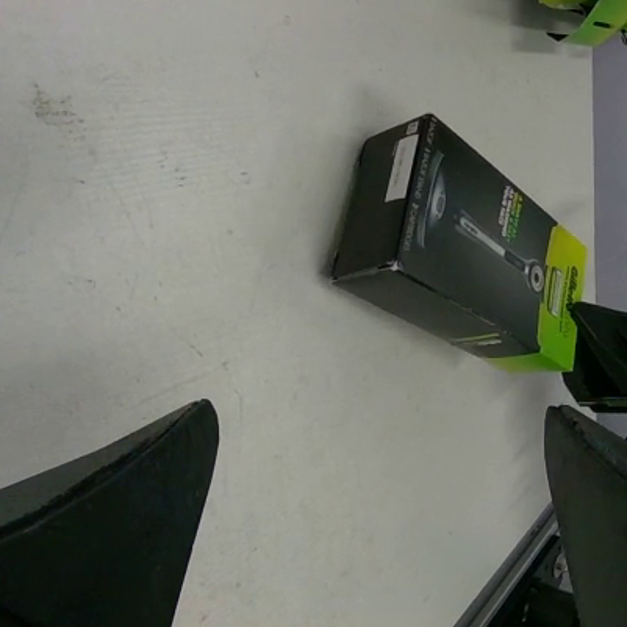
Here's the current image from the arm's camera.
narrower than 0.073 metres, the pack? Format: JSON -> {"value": false}
